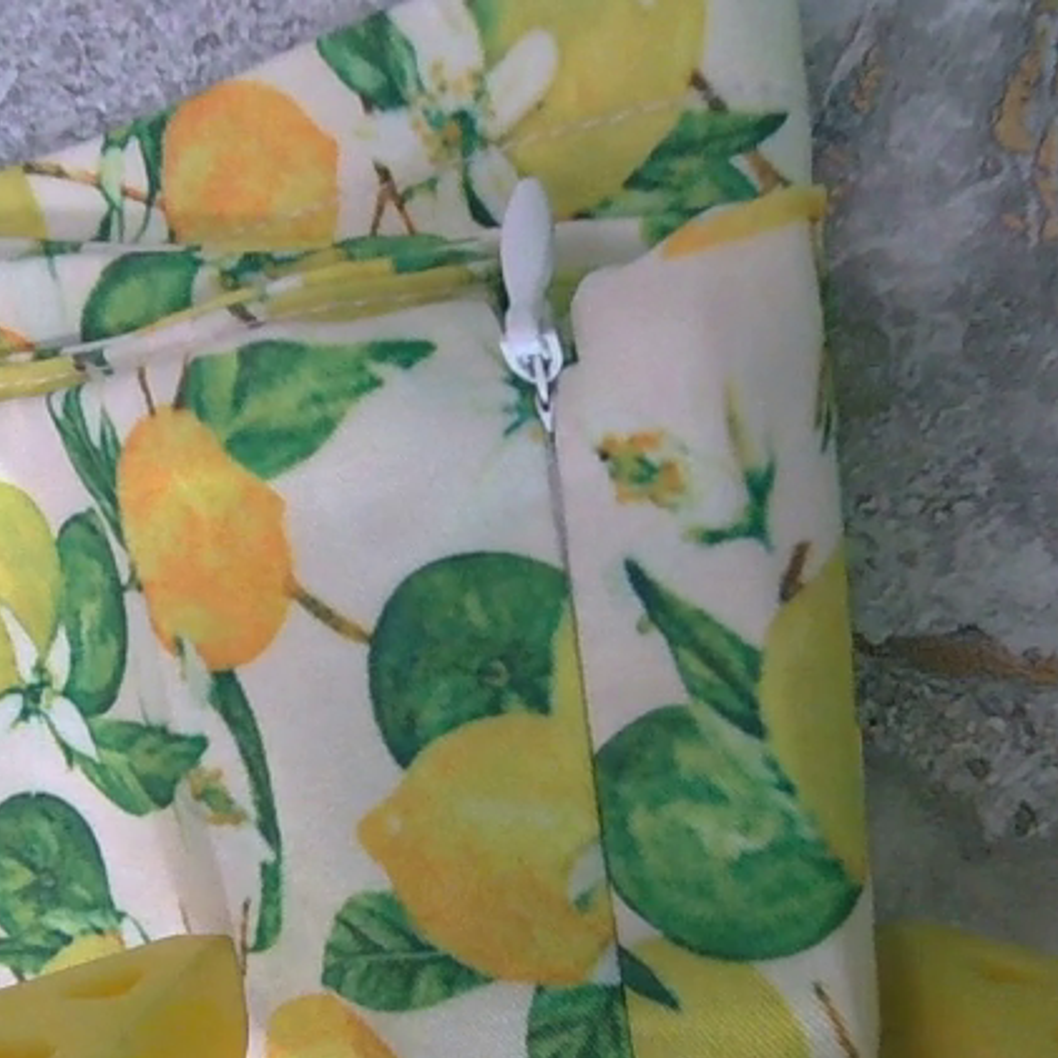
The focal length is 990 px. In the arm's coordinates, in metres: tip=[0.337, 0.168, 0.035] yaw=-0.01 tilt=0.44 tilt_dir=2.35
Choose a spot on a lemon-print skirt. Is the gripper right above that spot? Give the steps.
Lemon-print skirt: pixel (290, 546)
Where the gripper would land: (552, 975)
Error right in the image ≈ -0.021 m
Error up in the image ≈ 0.041 m
Image right, in the arm's axes = (cos(yaw), sin(yaw)) = (cos(-0.01), sin(-0.01)) = (1.000, -0.010)
Image up, in the arm's axes = (-sin(yaw), cos(yaw)) = (0.010, 1.000)
Move = error right · image right + error up · image up = -0.021 · (1.000, -0.010) + 0.041 · (0.010, 1.000) = (-0.021, 0.041) m
New position = tip + move = (0.337, 0.168) + (-0.021, 0.041) = (0.316, 0.209) m
Length of the move = √((-0.021)² + 0.041²) = 0.046 m
Lined up (within 0.02 m)? 0.046 ≥ 0.02, so no
